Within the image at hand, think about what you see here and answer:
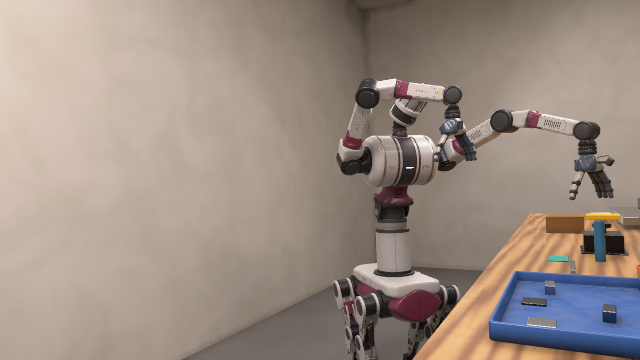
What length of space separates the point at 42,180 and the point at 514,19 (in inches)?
172.74

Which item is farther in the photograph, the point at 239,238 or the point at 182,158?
the point at 239,238

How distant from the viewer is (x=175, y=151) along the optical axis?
8.609 ft

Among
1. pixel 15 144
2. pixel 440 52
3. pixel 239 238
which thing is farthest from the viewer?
pixel 440 52

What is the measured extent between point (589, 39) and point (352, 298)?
11.892 ft

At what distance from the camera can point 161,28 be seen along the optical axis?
2.565 meters

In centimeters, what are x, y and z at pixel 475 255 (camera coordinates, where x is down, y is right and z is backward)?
(80.2, 165.2, -471.4)

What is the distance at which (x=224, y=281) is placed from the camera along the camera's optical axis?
295.6 centimetres

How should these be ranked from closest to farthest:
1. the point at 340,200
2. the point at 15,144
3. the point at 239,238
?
the point at 15,144 → the point at 239,238 → the point at 340,200

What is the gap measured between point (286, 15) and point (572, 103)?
111.40 inches

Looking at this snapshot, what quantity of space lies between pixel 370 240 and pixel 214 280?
262.5 cm

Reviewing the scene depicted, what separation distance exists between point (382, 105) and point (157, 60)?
123.49 inches

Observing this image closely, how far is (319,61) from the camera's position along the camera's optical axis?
423.4 cm

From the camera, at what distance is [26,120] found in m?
1.901

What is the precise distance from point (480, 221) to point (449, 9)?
230.3 centimetres

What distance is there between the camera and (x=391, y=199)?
2050mm

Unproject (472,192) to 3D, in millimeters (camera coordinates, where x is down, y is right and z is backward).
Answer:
(133, 1621, -4717)

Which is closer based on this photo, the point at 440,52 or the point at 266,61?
the point at 266,61

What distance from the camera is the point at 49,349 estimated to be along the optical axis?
1.950 m

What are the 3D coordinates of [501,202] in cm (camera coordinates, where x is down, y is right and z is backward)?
(23.2, 187.3, -458.0)

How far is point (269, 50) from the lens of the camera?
351.2cm

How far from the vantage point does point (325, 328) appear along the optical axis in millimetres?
3053
